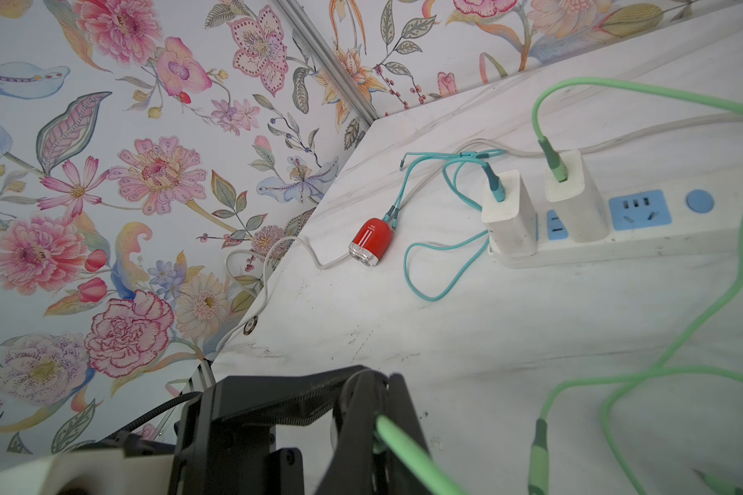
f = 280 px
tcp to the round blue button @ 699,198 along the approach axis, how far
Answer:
13.5 centimeters
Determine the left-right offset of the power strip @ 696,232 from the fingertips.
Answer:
Right 22.4 centimeters
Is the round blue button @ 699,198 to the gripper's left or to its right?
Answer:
Right
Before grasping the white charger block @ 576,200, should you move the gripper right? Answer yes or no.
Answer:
Yes
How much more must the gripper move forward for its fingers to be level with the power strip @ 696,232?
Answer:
11.7 centimeters
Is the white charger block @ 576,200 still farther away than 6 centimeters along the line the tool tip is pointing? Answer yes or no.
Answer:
Yes
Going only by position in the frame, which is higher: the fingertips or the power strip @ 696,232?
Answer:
The power strip @ 696,232
